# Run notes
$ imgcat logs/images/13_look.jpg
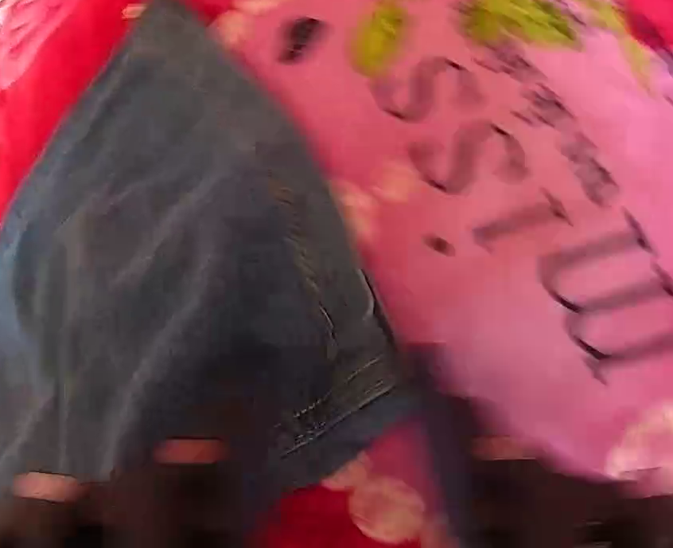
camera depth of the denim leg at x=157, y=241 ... 14.6 centimetres
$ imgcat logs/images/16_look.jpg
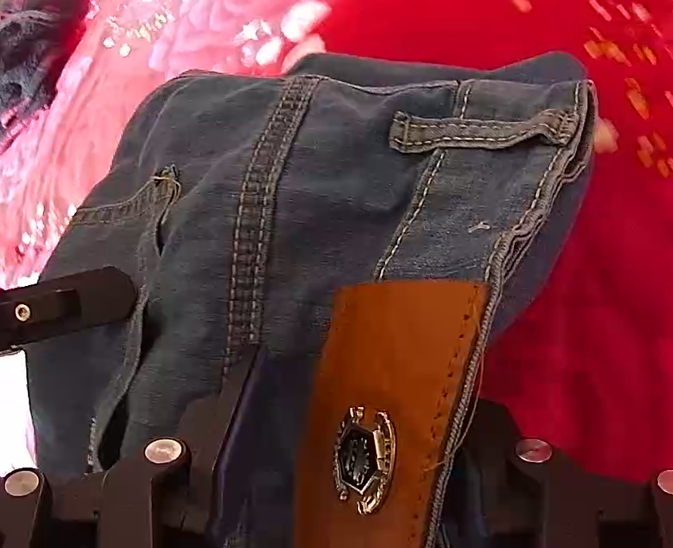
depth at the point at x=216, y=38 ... 34.9 centimetres
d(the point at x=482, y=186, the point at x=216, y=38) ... 30.8 centimetres
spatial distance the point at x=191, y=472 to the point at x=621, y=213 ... 15.8 centimetres
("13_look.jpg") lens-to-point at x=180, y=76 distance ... 17.1 centimetres
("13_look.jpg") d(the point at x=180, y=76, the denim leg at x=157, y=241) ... 7.0 centimetres
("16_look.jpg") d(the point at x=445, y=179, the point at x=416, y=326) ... 5.2 centimetres
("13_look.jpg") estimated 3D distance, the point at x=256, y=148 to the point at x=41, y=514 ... 11.7 centimetres
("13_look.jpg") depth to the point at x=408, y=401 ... 12.0 centimetres
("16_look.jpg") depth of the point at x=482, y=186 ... 12.4 centimetres
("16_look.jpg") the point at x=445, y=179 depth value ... 13.0 centimetres
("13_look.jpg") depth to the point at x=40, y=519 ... 6.5 centimetres
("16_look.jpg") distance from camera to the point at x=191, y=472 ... 7.9 centimetres
